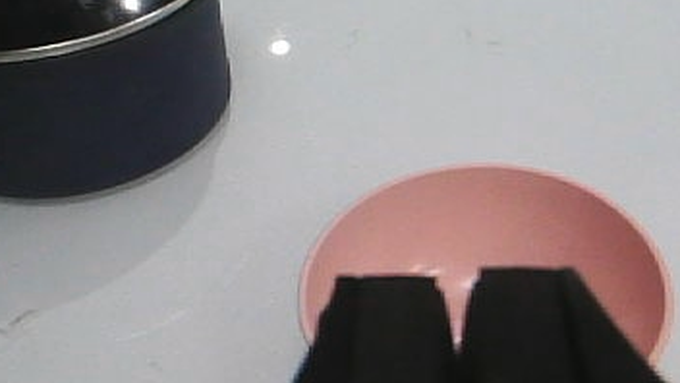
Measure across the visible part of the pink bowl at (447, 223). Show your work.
True size ≈ 13.0 cm
Opposite edges: (316, 247), (663, 268)
Size in pixels = √((663 - 316)² + (268 - 247)²) = 348 px
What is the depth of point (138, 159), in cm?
48.0
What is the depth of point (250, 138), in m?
0.52
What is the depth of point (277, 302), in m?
0.42
